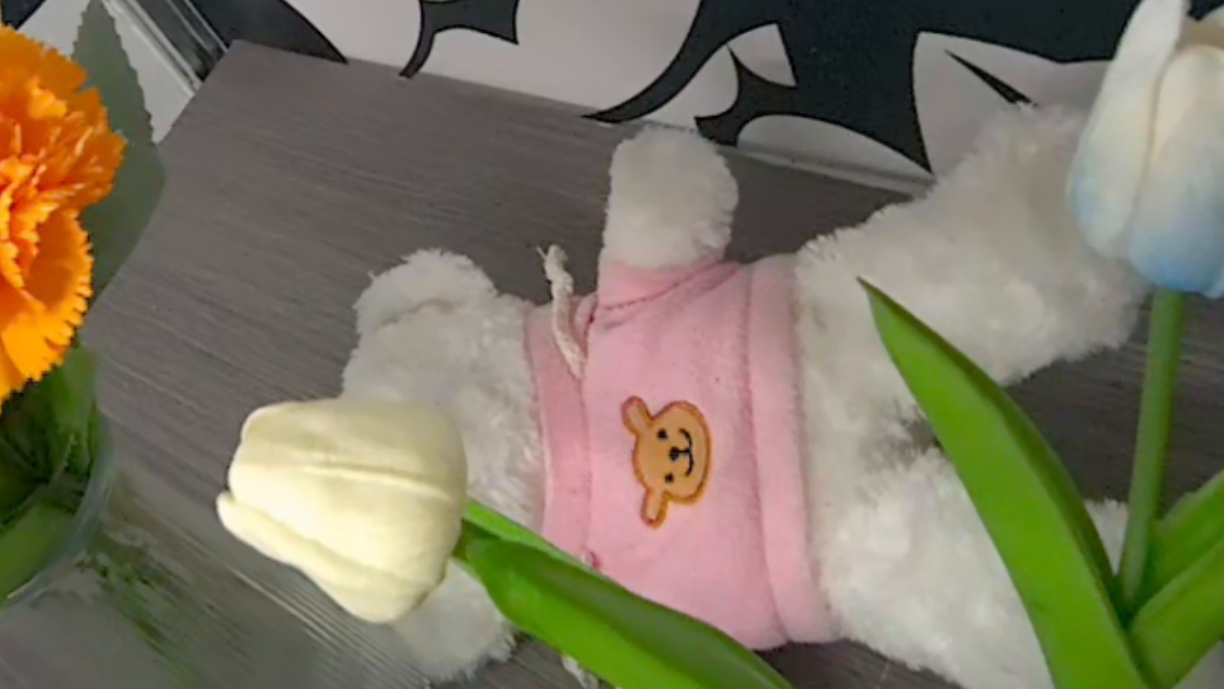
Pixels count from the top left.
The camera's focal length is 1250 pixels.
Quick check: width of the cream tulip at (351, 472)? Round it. 4 centimeters
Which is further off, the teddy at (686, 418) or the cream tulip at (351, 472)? The teddy
